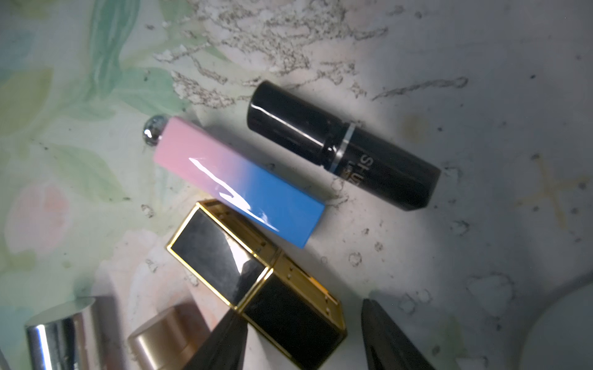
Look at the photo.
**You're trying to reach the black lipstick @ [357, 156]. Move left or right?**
right

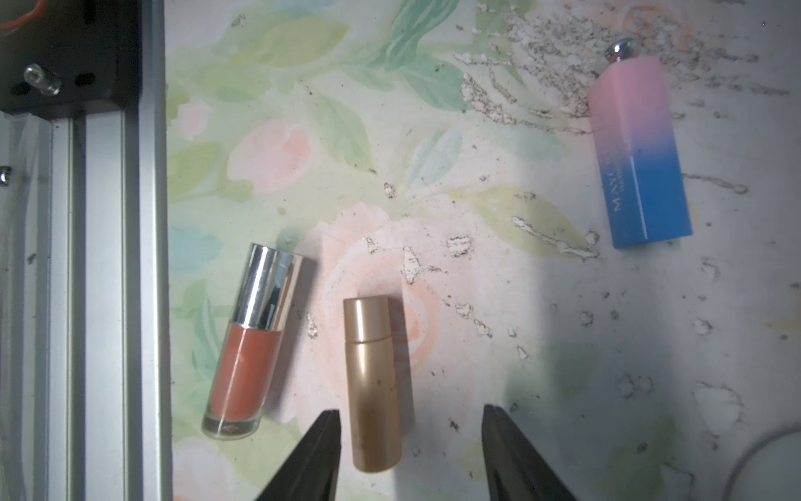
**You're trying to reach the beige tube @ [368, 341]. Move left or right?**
left

